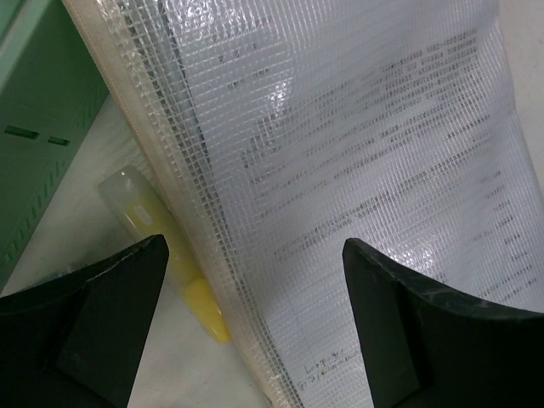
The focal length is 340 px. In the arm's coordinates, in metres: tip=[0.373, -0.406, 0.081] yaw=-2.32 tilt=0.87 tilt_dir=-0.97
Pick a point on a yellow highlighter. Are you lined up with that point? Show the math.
Yellow highlighter: pixel (127, 191)
Spot straight below the gripper: (246, 239)
Error right in the image ≈ -0.061 m
Error up in the image ≈ 0.023 m
Image right, in the arm's axes = (cos(yaw), sin(yaw)) = (cos(-2.32), sin(-2.32)) = (-0.681, -0.732)
Image up, in the arm's axes = (-sin(yaw), cos(yaw)) = (0.732, -0.681)
Move = error right * image right + error up * image up = -0.061 * (-0.681, -0.732) + 0.023 * (0.732, -0.681) = (0.058, 0.029) m
Goal = tip + move = (0.373, -0.406) + (0.058, 0.029) = (0.431, -0.377) m
Distance to move = sqrt(0.058^2 + 0.029^2) = 0.065 m
Lined up (within 0.02 m)? 0.065 >= 0.02, so no
